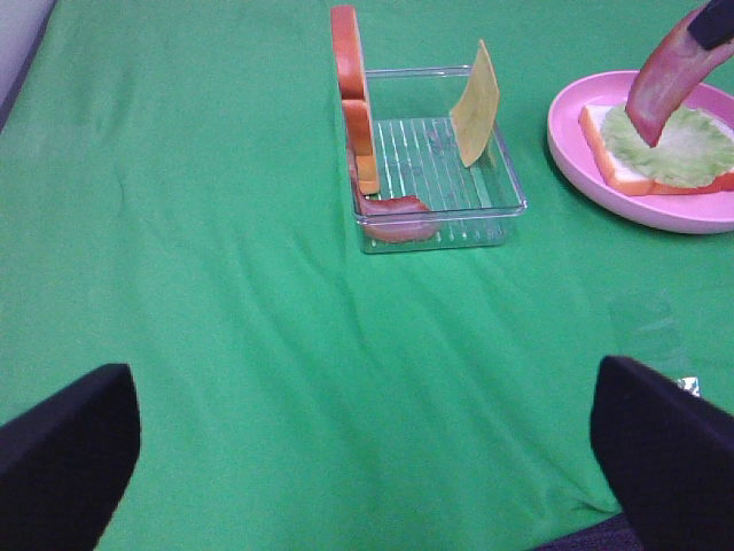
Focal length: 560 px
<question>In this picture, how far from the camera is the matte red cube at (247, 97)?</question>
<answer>Not found</answer>
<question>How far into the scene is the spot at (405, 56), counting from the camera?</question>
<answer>64.4 cm</answer>
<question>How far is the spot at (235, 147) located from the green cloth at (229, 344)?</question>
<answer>21.6 cm</answer>
